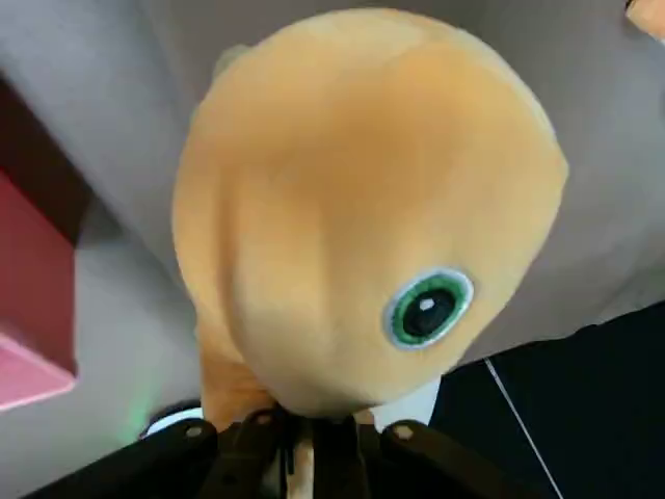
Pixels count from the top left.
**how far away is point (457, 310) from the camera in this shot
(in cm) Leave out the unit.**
10.1

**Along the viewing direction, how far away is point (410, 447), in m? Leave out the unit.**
0.096

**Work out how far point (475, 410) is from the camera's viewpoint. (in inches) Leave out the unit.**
31.5

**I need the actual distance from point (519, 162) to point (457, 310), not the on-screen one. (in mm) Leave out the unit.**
38

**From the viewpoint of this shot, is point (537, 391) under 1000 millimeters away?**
yes

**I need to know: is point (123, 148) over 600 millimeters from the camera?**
no

